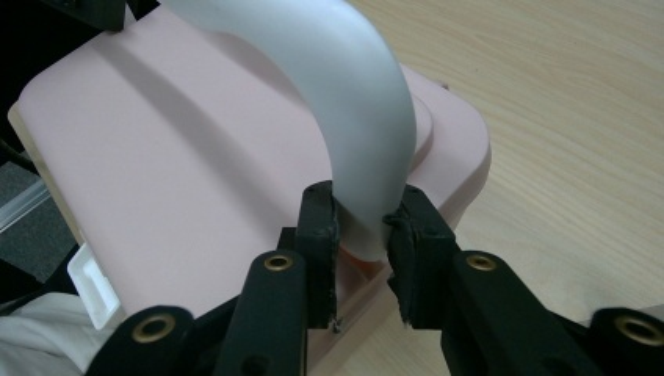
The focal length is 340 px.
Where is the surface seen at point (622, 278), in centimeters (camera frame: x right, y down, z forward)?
(20.1, 6.2, 23.3)

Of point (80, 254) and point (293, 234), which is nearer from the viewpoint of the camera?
point (293, 234)

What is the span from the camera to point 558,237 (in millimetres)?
252

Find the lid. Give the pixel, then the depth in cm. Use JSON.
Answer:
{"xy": [194, 157], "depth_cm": 14.7}

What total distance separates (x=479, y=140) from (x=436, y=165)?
2.7cm

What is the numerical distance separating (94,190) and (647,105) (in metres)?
0.407

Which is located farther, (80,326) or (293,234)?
(80,326)

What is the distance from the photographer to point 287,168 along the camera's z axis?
0.439 feet

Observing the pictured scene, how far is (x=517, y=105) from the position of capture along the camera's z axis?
1.019ft

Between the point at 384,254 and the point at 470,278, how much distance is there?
0.115 ft

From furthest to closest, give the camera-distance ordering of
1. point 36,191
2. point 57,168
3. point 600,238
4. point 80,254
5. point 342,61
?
point 36,191, point 600,238, point 80,254, point 57,168, point 342,61

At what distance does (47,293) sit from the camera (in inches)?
14.22

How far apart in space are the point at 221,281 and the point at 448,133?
0.117m

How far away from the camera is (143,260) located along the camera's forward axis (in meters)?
0.113

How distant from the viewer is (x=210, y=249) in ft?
0.365

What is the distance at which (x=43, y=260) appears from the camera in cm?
105.1

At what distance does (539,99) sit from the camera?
310 millimetres

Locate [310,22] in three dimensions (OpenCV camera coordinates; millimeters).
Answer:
(-4, -33, 68)
